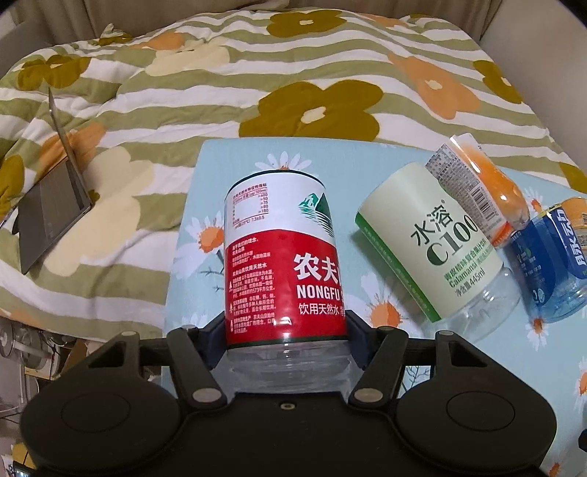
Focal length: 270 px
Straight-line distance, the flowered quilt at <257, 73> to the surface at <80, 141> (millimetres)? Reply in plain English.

It's about 475 mm.

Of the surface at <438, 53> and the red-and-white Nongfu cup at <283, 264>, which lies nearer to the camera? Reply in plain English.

Should be the red-and-white Nongfu cup at <283, 264>.

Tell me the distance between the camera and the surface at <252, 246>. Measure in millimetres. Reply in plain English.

I'd say 122 mm.

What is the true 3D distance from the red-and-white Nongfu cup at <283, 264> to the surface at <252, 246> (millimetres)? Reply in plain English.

Roughly 17 mm.

